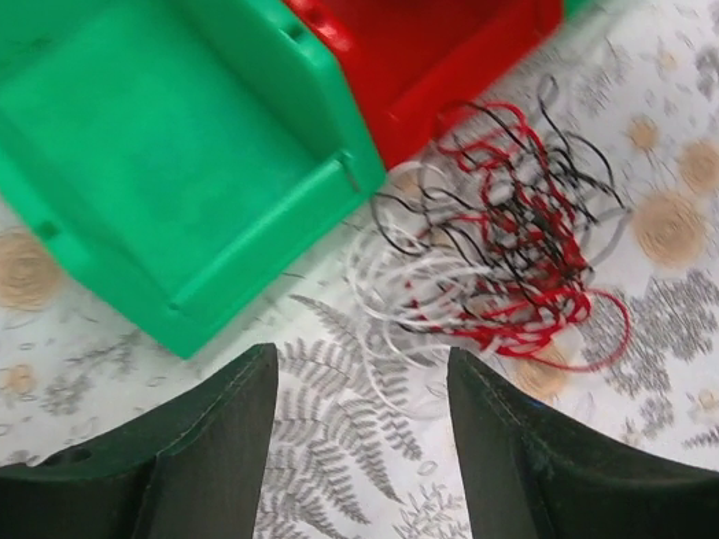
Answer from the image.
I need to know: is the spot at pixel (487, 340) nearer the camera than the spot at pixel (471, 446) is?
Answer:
no
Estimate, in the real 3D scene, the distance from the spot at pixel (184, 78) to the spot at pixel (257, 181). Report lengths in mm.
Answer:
The distance is about 65 millimeters.
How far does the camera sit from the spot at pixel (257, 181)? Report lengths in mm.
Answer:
Maybe 268 millimeters.
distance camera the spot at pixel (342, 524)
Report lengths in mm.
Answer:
It's about 245 millimeters away.
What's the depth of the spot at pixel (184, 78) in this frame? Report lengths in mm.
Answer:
Estimated at 275 millimeters.
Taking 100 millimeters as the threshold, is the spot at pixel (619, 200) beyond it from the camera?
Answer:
yes
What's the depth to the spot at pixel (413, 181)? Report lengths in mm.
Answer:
Around 278 millimeters.
